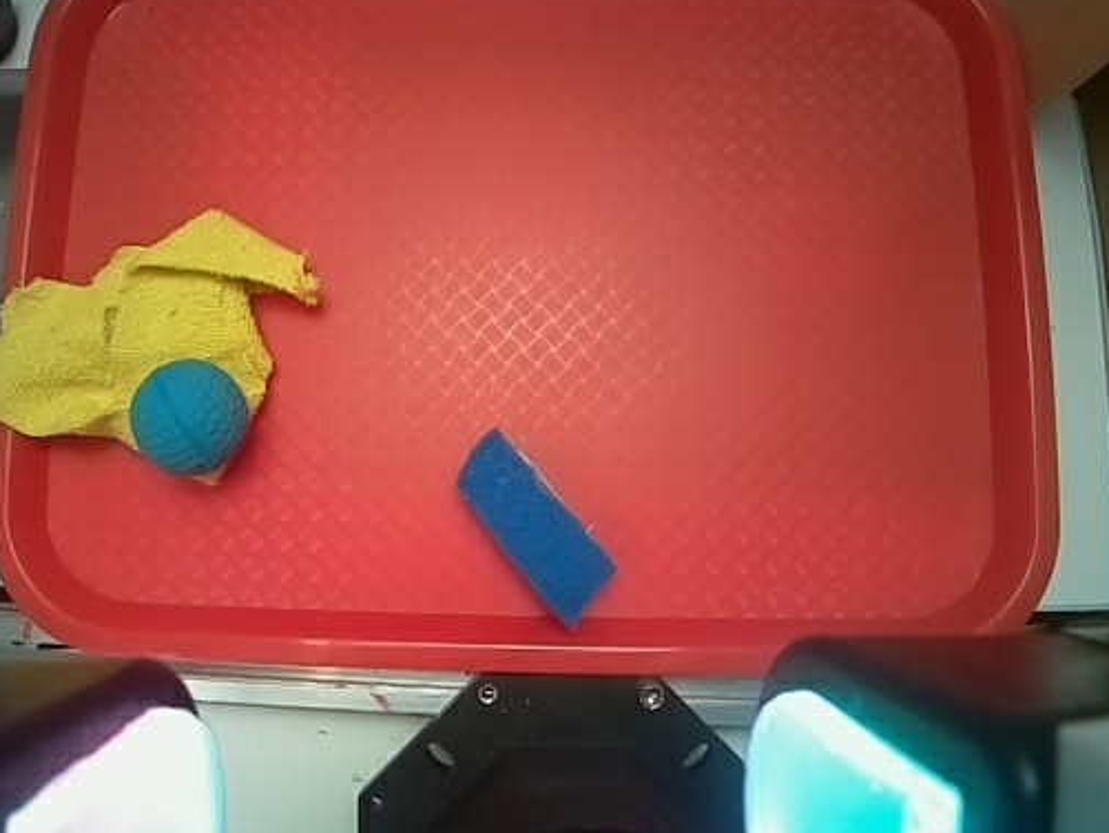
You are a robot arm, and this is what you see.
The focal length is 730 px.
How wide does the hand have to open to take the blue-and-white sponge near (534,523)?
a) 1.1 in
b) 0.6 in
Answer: a
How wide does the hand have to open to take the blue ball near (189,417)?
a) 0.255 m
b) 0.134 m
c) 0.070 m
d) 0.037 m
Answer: d
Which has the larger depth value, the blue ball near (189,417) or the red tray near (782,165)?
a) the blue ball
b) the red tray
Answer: b
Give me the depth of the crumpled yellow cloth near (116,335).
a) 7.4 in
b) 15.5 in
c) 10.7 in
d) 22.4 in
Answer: c
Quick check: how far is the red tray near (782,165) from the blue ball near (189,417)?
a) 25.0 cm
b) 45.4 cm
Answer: a
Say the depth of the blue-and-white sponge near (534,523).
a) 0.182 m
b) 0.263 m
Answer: b
